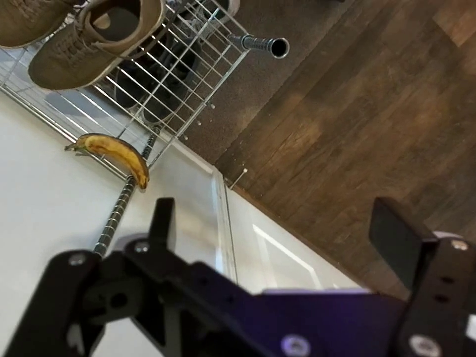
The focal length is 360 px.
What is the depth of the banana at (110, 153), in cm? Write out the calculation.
Physical size ≈ 15.7 cm
Edge pixels: (78, 137), (148, 172)
Apparent size = √((148 - 78)² + (172 - 137)²) = 78 px
Depth = focal length × physical size / apparent size = 360 × 15.7 / 78 = 72.5 cm
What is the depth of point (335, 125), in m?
1.421
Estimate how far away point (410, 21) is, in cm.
127.8
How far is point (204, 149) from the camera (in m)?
1.449
